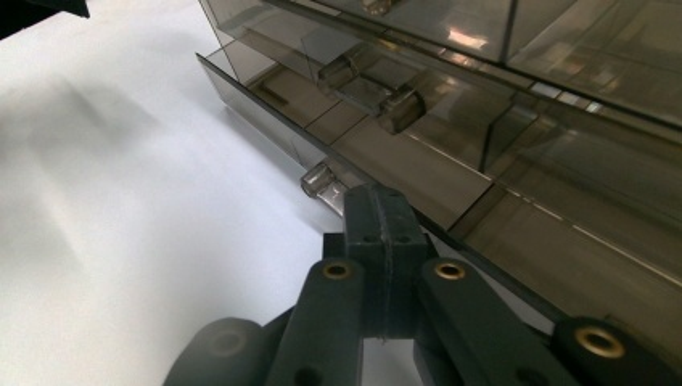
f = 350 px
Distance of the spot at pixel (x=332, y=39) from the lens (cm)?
10.7 centimetres from the camera.
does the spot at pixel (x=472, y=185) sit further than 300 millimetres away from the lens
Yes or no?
No.
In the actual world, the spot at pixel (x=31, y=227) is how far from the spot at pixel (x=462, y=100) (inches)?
They're about 8.4 inches apart.
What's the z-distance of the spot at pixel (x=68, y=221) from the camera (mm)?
Approximately 174 millimetres.
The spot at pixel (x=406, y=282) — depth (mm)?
It's 72 millimetres away.
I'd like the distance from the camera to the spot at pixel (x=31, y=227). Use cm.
About 17.7 centimetres from the camera.
